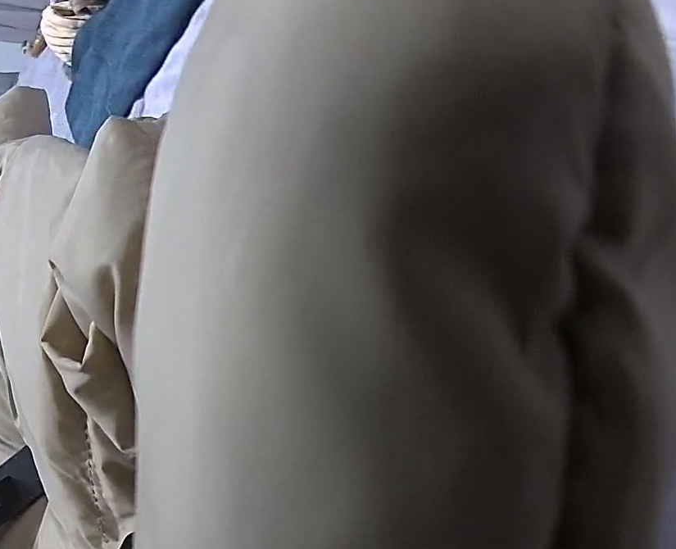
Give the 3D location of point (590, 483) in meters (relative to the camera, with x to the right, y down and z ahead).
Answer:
(0.036, 0.027, 0.059)

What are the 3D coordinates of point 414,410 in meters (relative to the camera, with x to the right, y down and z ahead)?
(0.008, 0.015, 0.053)

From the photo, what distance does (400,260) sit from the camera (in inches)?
2.16

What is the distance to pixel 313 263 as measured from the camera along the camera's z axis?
0.05 meters

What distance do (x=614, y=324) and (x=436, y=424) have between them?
0.099ft

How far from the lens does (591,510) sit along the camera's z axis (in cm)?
5.8

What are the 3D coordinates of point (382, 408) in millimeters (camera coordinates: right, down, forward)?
(5, 14, 52)

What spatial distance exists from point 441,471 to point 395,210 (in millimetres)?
29

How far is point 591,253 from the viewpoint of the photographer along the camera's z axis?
2.47 inches

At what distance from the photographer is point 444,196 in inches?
2.23

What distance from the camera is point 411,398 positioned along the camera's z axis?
5.3 centimetres

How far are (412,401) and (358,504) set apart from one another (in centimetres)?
1.3

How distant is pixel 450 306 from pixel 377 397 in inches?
0.52

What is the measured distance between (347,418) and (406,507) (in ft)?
0.04

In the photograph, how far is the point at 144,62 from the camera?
1.819 feet

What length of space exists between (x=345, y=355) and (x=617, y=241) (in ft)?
0.14

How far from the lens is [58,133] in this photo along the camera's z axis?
2.665 ft

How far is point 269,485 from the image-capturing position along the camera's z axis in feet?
0.17
